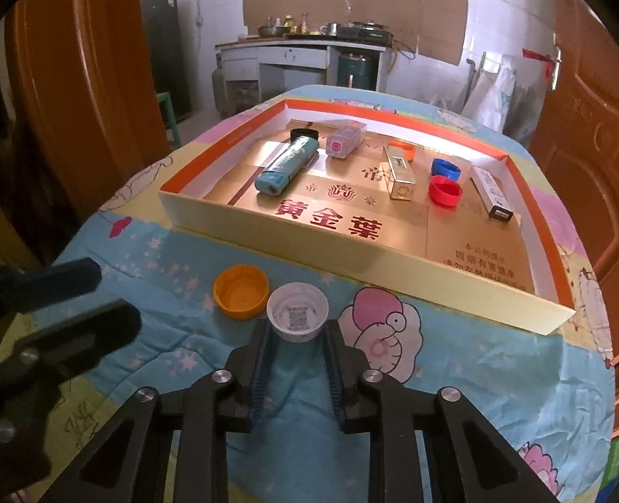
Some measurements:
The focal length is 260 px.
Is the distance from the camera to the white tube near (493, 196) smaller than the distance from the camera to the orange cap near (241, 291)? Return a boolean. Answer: False
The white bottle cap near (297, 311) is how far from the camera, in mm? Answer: Looks like 128 millimeters.
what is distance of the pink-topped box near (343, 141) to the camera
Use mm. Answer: Maybe 220 millimeters.
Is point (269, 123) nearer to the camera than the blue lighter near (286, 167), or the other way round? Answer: The blue lighter near (286, 167) is the nearer one.
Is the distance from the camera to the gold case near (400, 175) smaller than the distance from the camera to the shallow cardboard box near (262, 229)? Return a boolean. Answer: False
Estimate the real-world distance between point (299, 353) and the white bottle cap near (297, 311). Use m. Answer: approx 0.021 meters
